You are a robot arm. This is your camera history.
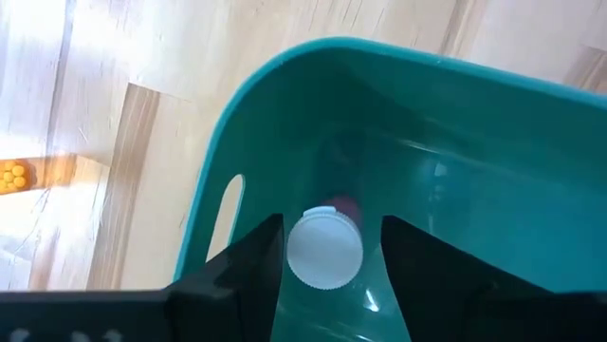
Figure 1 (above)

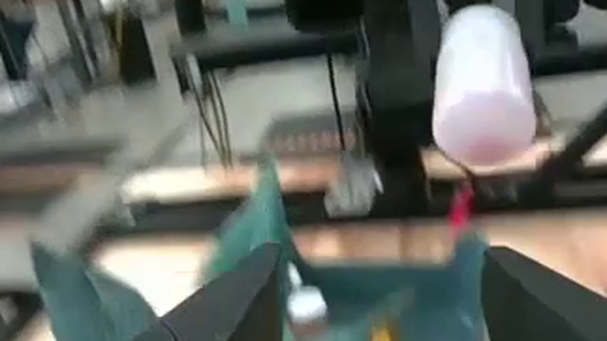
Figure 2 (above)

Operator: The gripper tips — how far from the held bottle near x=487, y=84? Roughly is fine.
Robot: roughly 103 mm
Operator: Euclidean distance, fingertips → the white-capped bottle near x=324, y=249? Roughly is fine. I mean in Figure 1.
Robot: Estimated at 10 mm.
